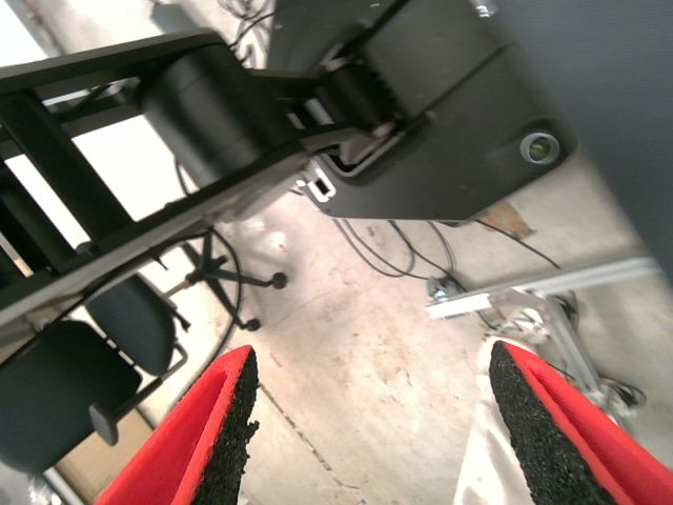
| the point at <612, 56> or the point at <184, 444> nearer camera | point at <184, 444> |
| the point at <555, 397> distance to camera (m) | 0.08 |
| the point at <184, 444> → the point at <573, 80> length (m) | 0.15 |
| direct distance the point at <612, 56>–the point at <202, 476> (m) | 0.15 |
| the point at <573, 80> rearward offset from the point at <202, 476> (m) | 0.07 |
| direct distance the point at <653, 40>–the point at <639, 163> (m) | 0.04 |
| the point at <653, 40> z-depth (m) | 0.11 |
